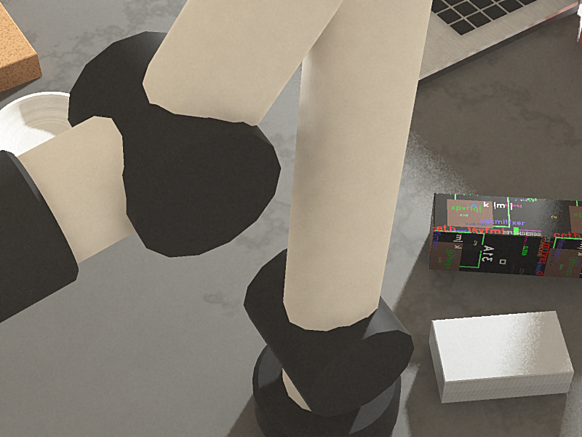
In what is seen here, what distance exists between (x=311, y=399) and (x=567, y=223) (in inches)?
10.35

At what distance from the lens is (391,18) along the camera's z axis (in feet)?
1.631

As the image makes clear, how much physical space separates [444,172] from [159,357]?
283 mm

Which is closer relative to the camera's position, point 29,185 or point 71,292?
point 29,185

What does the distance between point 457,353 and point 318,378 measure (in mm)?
147

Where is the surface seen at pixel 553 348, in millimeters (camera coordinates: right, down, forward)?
(180, 89, 767)

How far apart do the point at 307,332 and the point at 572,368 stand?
8.12 inches

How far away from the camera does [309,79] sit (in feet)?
1.776

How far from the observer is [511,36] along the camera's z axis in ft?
3.316

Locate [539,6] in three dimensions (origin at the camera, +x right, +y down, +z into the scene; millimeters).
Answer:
(230, -196, 1035)

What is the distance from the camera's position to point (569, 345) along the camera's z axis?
80.1 centimetres

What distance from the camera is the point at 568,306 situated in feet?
2.702

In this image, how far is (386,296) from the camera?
83.3cm

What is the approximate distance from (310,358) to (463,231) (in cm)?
20.5

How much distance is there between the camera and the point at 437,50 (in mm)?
997

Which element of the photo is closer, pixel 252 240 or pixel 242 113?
pixel 242 113

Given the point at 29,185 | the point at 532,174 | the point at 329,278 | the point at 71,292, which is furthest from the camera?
the point at 532,174

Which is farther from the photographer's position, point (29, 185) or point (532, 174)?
point (532, 174)

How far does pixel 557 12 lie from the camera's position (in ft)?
3.380

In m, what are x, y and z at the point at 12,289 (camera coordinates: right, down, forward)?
(-0.124, 0.031, 0.496)

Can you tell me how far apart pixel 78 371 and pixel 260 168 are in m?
0.327

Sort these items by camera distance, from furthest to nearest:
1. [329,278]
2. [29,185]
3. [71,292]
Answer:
[71,292] → [329,278] → [29,185]

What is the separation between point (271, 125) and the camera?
955 mm
